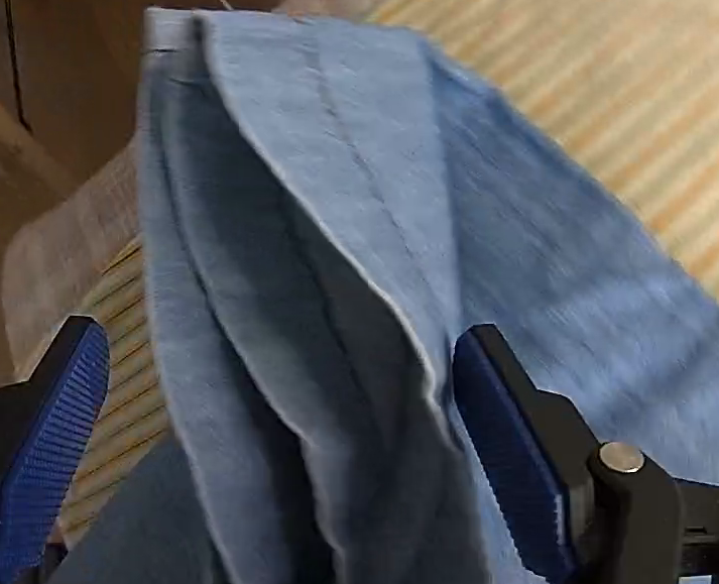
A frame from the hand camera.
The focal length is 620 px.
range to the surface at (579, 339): 0.162 m
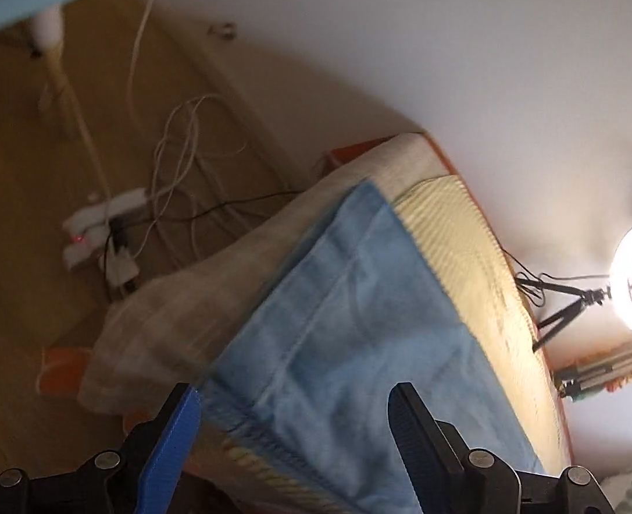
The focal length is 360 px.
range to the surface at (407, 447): 0.088 m
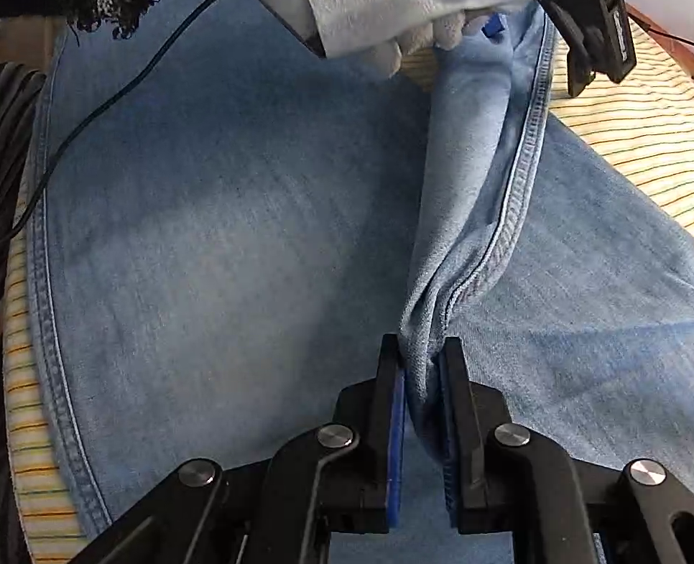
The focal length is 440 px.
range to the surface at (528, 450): 0.070 m
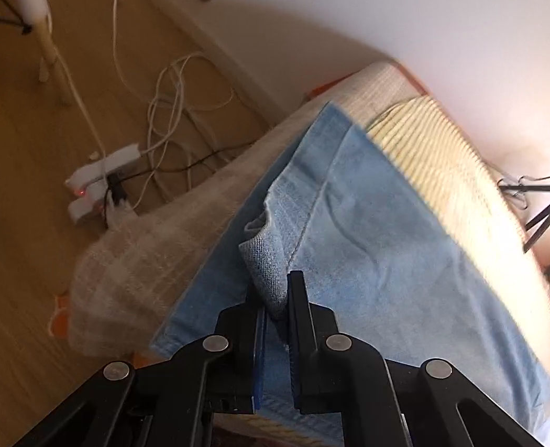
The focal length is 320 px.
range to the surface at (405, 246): 0.244 m
